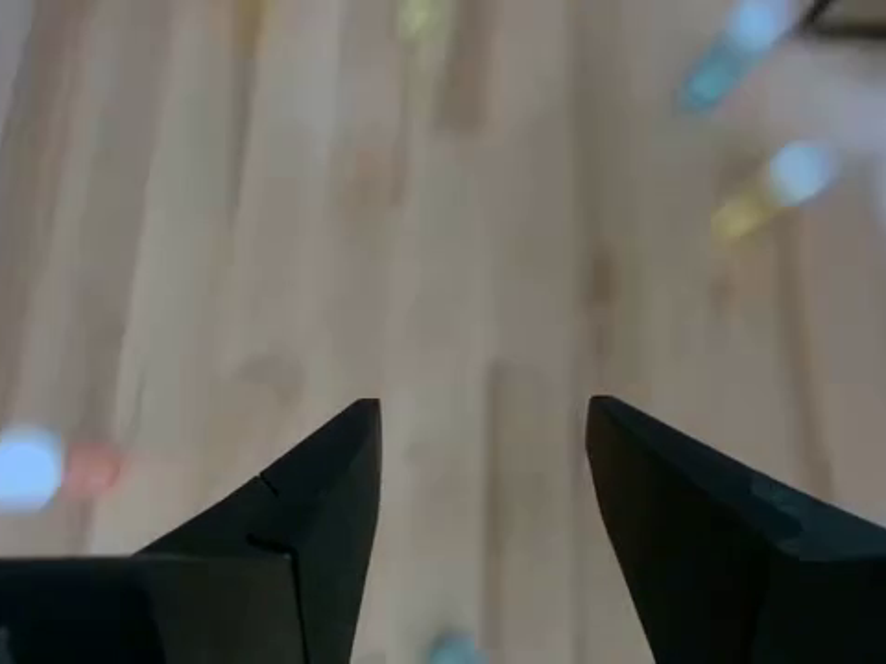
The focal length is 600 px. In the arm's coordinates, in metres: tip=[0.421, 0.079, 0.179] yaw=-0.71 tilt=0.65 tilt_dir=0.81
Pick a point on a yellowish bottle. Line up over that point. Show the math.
Yellowish bottle: pixel (796, 176)
Spot straight below the gripper: (448, 478)
Offset right in the image ≈ 0.158 m
Offset up in the image ≈ 0.133 m
Image right, in the arm's axes = (cos(yaw), sin(yaw)) = (cos(-0.71), sin(-0.71)) = (0.758, -0.652)
Image up, in the arm's axes = (-sin(yaw), cos(yaw)) = (0.652, 0.758)
Move = offset right · image right + offset up · image up = 0.158 · (0.758, -0.652) + 0.133 · (0.652, 0.758) = (0.206, -0.002) m
New position = tip + move = (0.421, 0.079) + (0.206, -0.002) = (0.627, 0.077) m
Length of the move = √(0.206² + (-0.002)²) = 0.206 m
Lined up already (within 0.02 m)? 0.206 ≥ 0.02, so no
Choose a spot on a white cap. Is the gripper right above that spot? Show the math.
White cap: pixel (21, 471)
Spot straight below the gripper: (448, 478)
Offset right in the image ≈ -0.156 m
Offset up in the image ≈ -0.002 m
Image right, in the arm's axes = (cos(yaw), sin(yaw)) = (cos(-0.71), sin(-0.71)) = (0.758, -0.652)
Image up, in the arm's axes = (-sin(yaw), cos(yaw)) = (0.652, 0.758)
Move = offset right · image right + offset up · image up = -0.156 · (0.758, -0.652) + (-0.002) · (0.652, 0.758) = (-0.120, 0.100) m
New position = tip + move = (0.421, 0.079) + (-0.120, 0.100) = (0.301, 0.179) m
Length of the move = √((-0.120)² + 0.100²) = 0.156 m
Lined up (within 0.02 m)? 0.156 ≥ 0.02, so no
